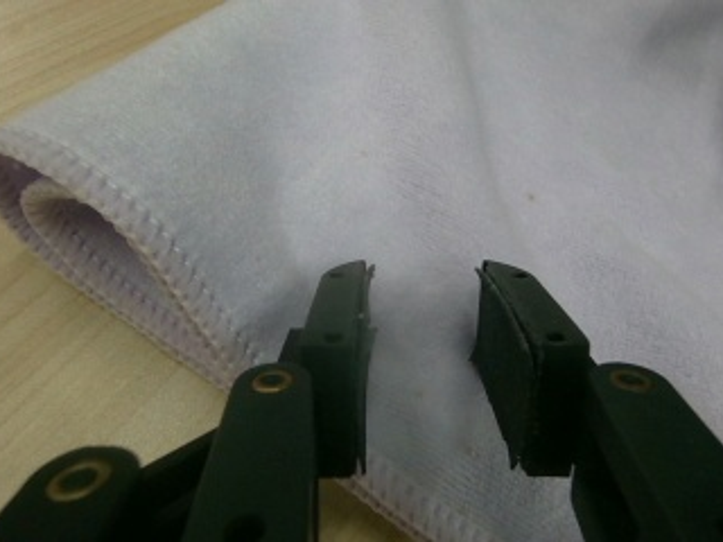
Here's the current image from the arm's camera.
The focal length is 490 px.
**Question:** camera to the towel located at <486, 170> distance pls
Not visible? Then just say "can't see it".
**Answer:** Around 14.0 cm.

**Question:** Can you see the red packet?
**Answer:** Nope.

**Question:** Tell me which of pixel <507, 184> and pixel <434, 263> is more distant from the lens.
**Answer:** Pixel <507, 184>.

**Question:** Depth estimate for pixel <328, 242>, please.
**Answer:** Around 10.6 cm.

